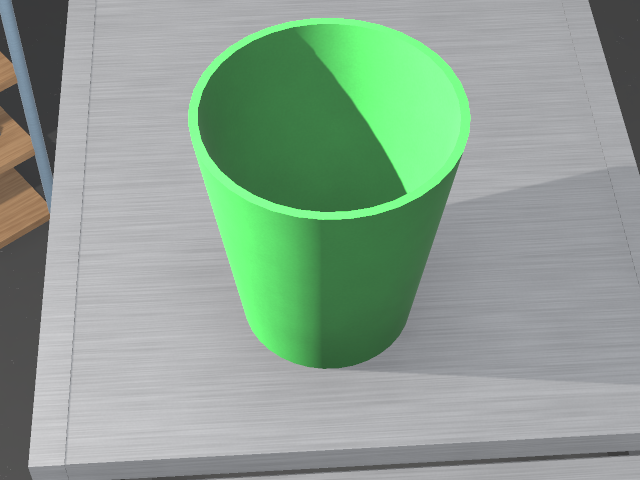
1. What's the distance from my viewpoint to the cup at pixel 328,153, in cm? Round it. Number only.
48
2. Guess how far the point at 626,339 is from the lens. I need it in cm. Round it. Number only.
48
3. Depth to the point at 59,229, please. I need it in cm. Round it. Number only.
51
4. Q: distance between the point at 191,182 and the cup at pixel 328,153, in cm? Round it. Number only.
8
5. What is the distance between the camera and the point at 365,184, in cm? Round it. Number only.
49
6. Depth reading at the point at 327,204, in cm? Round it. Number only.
50
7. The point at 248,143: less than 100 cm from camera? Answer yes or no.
yes
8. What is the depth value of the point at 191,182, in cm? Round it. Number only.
53
